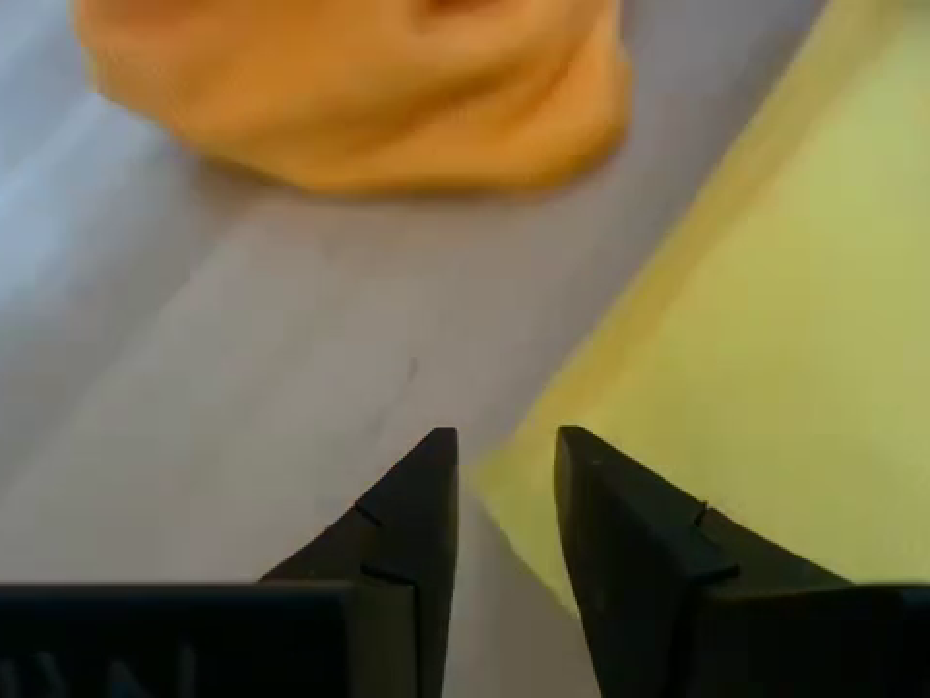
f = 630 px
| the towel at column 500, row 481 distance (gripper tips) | 2.9 cm. |
